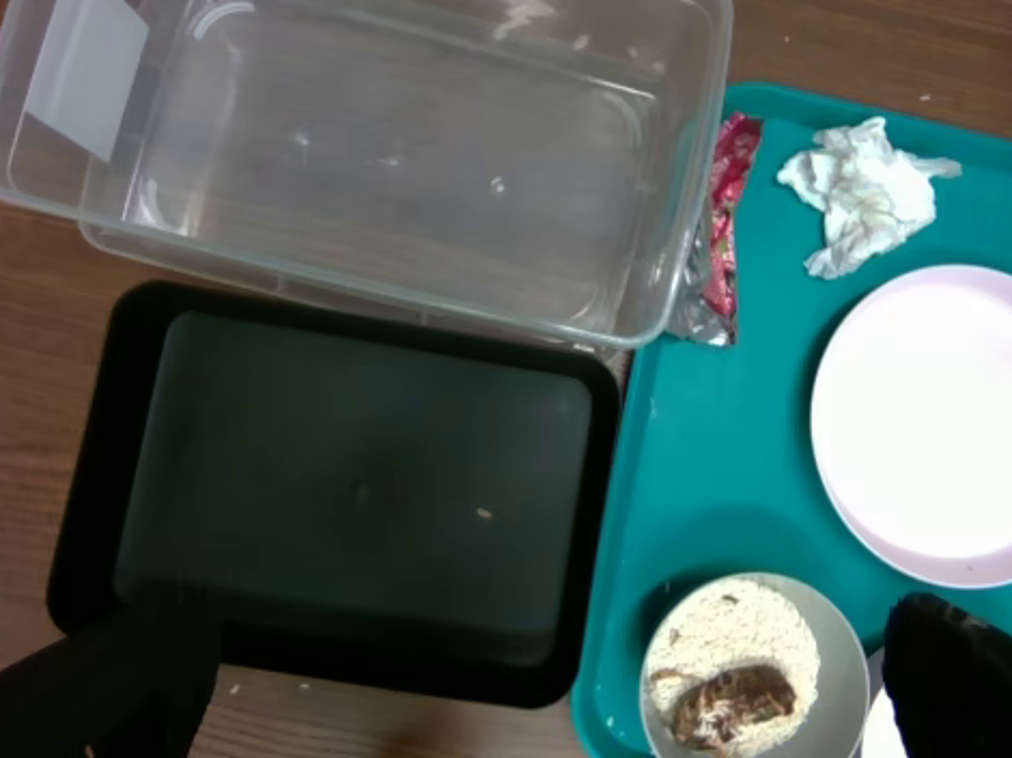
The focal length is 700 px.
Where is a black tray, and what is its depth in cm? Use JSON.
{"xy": [345, 466], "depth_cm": 39.7}
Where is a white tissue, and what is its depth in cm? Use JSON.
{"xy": [862, 179], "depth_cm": 40.3}
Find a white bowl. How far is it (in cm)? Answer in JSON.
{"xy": [827, 713], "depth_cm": 38.1}
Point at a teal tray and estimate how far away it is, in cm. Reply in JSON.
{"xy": [718, 507], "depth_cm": 41.1}
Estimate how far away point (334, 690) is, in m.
0.386
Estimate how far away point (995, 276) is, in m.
0.411
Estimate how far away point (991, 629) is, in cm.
7.9
